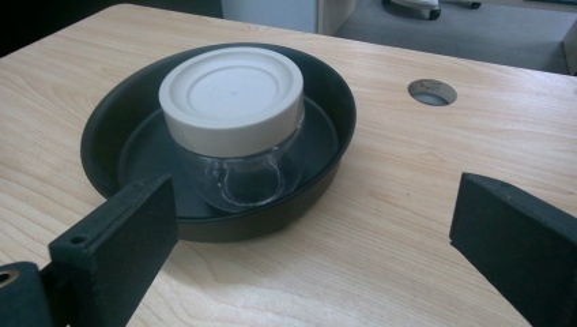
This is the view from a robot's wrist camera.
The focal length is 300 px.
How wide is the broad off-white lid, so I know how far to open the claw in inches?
2.8

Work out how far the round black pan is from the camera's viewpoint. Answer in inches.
10.0

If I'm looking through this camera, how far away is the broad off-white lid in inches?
6.5

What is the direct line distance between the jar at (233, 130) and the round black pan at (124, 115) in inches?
6.5

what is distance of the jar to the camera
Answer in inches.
5.4

